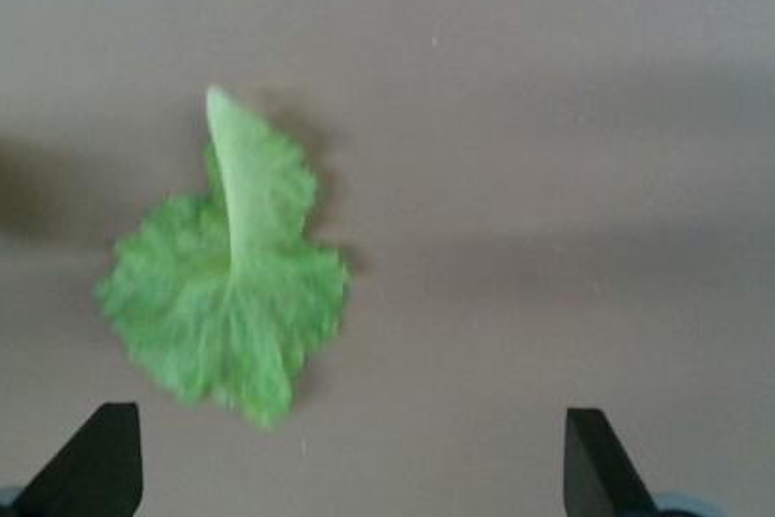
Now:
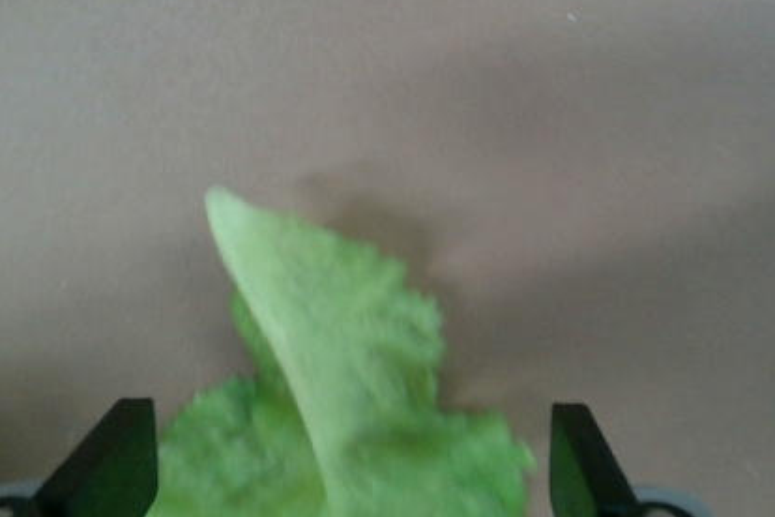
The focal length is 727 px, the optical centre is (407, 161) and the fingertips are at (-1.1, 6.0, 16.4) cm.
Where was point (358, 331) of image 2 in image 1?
[269, 180]
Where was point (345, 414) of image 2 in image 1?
[251, 223]
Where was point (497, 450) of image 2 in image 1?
[331, 270]
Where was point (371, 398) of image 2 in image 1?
[267, 218]
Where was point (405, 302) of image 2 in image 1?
[299, 173]
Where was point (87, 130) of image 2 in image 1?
[146, 27]
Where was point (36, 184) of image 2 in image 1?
[108, 51]
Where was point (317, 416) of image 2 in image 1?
[236, 220]
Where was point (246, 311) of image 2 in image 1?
[212, 154]
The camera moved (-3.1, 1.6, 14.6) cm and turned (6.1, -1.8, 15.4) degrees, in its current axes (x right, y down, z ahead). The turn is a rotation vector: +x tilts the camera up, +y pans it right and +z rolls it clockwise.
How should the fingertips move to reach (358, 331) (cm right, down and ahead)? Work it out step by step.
In image 1: (269, 180)
Lens distortion: small
Without the rotation = (269, 180) rotated by (-6.1, 1.8, -15.4) degrees = (311, 290)
Disparity in x = 311 - 358 = -47 px
Pixels from centre = 311 - 407 = -96 px
Depth = (focal length * move right - pixels from centre * move ahead) / disparity = (727 * (-3.1) - (-96) * 14.6) / (-47) = (-2253.7 - (-1401.6)) / (-47) = -852.1 / (-47) = 18.1 cm
Right of the camera = (x - centre x) * depth / focal length = (358 - 407) * 18.1 / 727 = -1.2 cm
Down from the camera = (y - centre y) * depth / focal length = (331 - 161) * 18.1 / 727 = 4.2 cm
Offset = (right, down, depth) - fingertips = (-1.2, 4.2, 18.1) - (-1.1, 6.0, 16.4) = (-0.1, -1.8, 1.7) cm
If I closed now, would that point be between the fingertips? no
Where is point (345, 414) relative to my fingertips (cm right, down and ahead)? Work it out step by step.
In image 1: (251, 223)
Lens distortion: small
Without the rotation = (251, 223) rotated by (-6.1, 1.8, -15.4) degrees = (305, 337)
Disparity in y = 337 - 414 = -77 px
Pixels from centre = 337 - 161 = 176 px
Depth = (focal length * move down - pixels from centre * move ahead) / disparity = (727 * 1.6 - 176 * 14.6) / (-77) = (1163.2 - 2569.6) / (-77) = -1406.4 / (-77) = 18.3 cm
Right of the camera = (x - centre x) * depth / focal length = (345 - 407) * 18.3 / 727 = -1.6 cm
Down from the camera = (y - centre y) * depth / focal length = (414 - 161) * 18.3 / 727 = 6.4 cm
Offset = (right, down, depth) - fingertips = (-1.6, 6.4, 18.3) - (-1.1, 6.0, 16.4) = (-0.5, 0.4, 1.9) cm
If I closed now, would that point be between the fingertips? no
